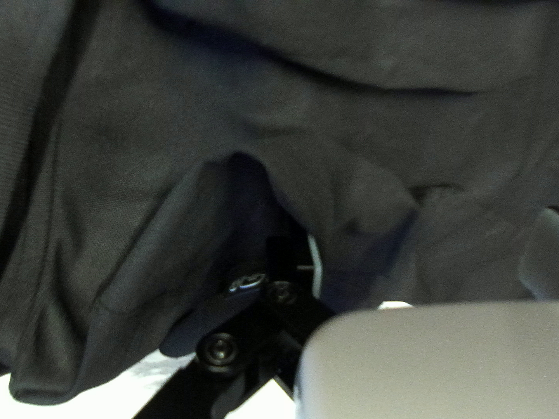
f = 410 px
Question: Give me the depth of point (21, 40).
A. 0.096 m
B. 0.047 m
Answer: A

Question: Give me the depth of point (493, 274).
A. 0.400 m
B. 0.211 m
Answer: A

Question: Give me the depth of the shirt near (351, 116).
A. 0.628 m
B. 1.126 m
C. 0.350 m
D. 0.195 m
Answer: D

